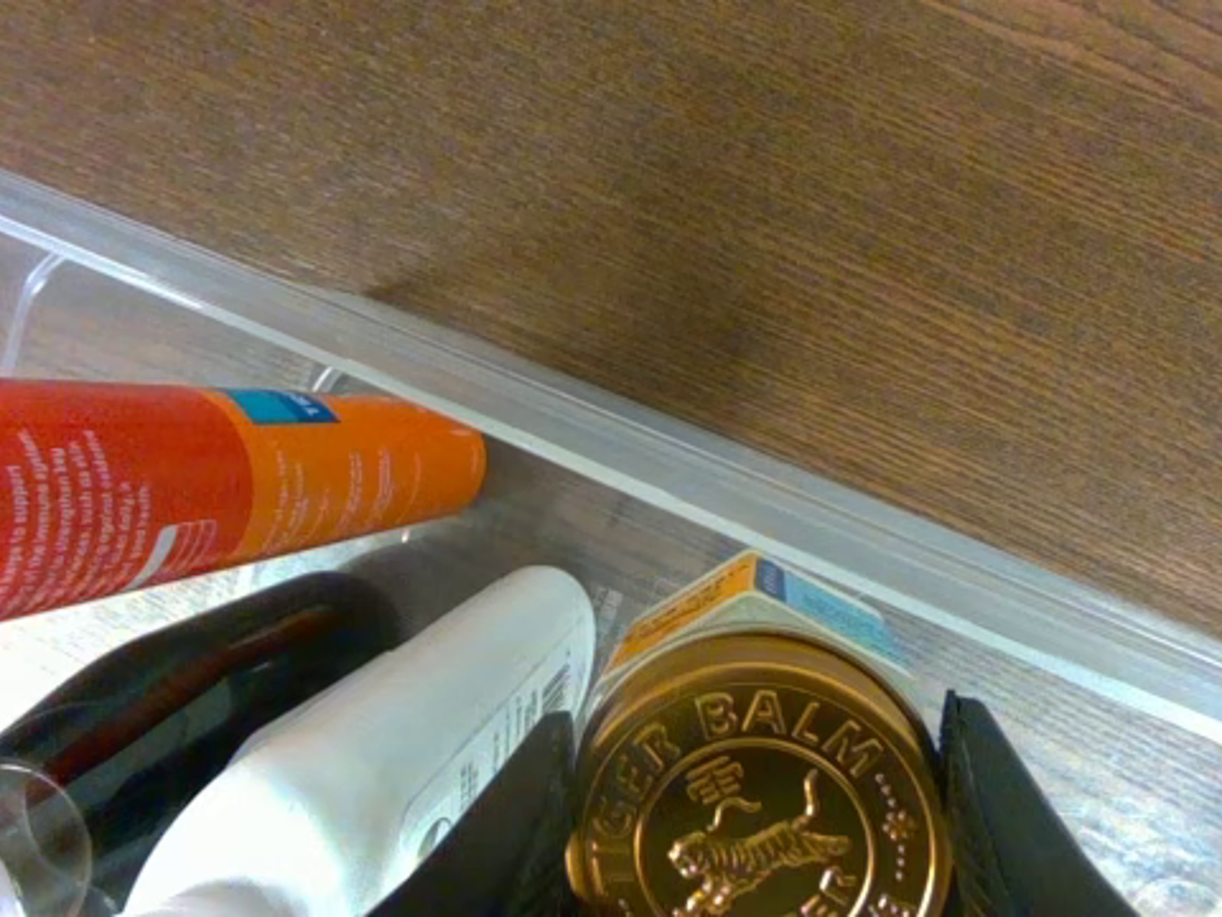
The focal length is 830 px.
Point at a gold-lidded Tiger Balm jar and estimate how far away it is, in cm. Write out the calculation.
Position in the image: (757, 790)
Edge pixels: (581, 773), (930, 773)
Apparent size = 930 - 581 = 349 px
Real size ≈ 3.2 cm
Depth = focal length · real size / apparent size = 830 · 3.2 / 349 = 7.6 cm
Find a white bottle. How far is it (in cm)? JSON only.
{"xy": [398, 762], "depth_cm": 10.7}
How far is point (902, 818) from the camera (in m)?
0.07
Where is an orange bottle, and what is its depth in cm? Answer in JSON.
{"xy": [156, 497], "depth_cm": 9.8}
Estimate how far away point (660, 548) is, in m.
0.19
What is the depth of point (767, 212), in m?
0.18
